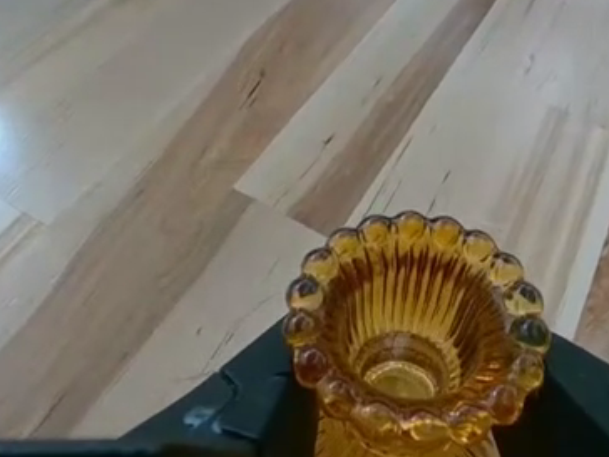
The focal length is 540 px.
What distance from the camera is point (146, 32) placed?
0.835 ft

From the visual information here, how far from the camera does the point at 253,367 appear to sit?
0.247 ft

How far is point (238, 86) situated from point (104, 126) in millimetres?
57

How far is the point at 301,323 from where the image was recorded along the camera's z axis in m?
0.081

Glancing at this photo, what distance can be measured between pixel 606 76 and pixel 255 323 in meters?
0.208

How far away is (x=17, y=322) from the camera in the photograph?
0.181 metres

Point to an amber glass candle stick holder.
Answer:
(412, 349)

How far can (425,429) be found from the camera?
0.240 feet

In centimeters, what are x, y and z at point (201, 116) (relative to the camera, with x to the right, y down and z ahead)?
(-4.2, -4.6, 23.0)

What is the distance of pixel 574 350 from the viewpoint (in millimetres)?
76

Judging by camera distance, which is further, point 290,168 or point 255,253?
point 290,168

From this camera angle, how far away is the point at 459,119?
0.769ft

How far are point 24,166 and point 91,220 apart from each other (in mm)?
37

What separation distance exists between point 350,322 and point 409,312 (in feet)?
0.038

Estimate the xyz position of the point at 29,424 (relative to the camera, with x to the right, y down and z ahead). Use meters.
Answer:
(-0.081, 0.058, 0.165)

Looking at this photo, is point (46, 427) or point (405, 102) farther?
point (405, 102)

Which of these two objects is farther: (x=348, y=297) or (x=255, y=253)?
(x=255, y=253)

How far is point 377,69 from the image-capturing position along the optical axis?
0.816ft
